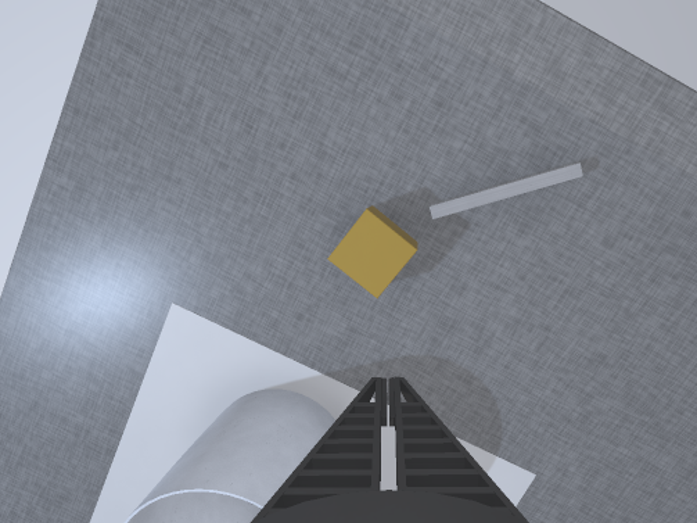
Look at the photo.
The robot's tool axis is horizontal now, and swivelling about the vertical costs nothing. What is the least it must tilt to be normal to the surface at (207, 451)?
Approximately 1°
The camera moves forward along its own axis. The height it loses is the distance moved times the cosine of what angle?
Approximately 13°
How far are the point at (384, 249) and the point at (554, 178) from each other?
Approximately 0.134 metres
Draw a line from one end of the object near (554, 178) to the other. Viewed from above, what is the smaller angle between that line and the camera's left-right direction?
Approximately 17°
